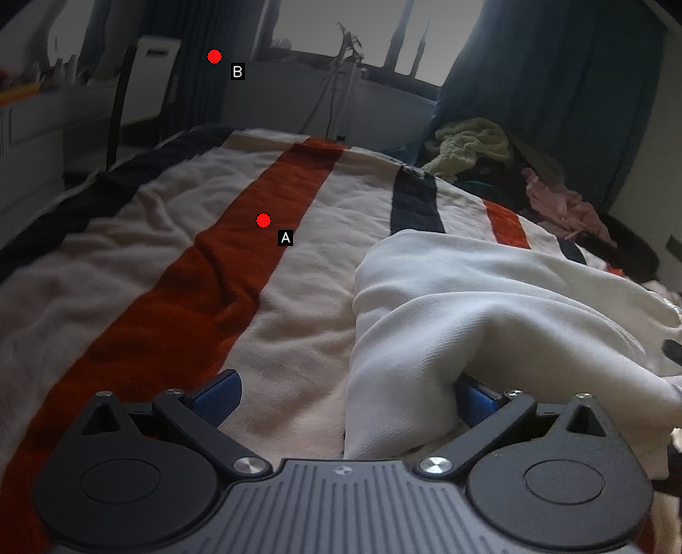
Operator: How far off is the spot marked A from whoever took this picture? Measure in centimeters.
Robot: 32.9
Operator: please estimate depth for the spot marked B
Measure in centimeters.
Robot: 124.1
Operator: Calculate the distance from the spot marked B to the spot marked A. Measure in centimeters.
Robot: 163.8
